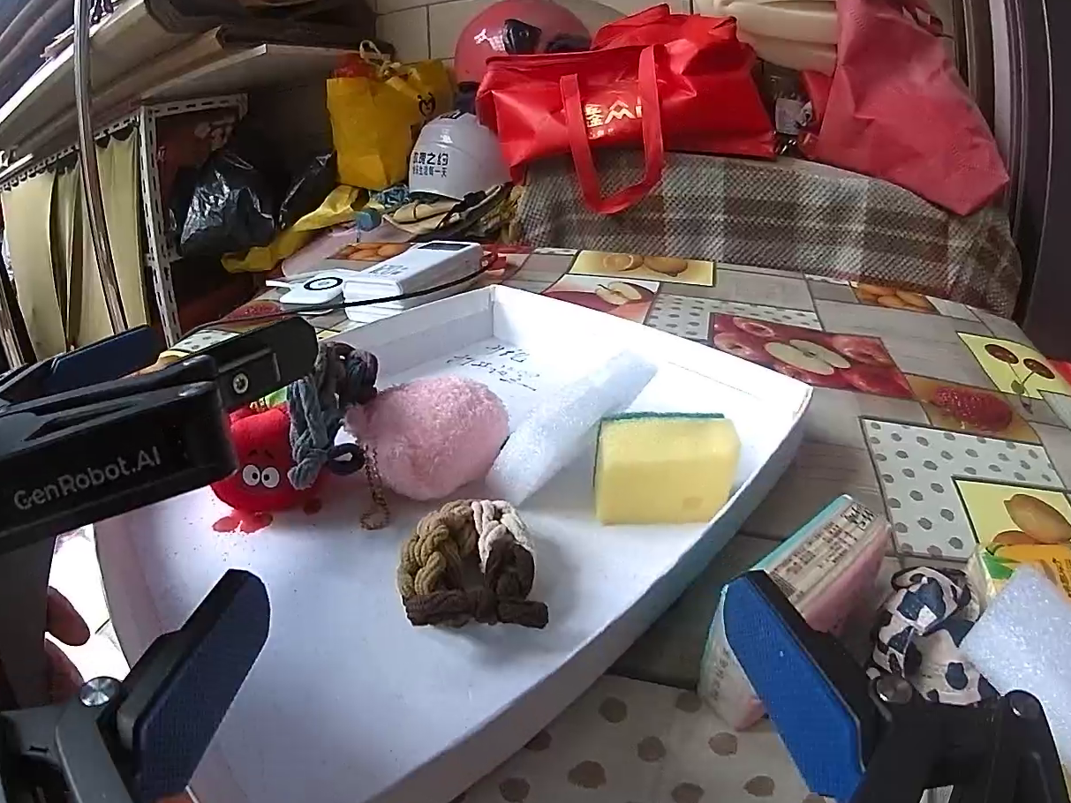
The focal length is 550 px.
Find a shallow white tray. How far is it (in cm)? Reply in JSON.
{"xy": [413, 737], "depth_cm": 14.7}
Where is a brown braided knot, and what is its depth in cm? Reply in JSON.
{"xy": [471, 565], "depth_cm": 19.5}
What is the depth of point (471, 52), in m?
0.772
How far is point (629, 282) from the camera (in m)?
0.530
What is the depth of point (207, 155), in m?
0.977
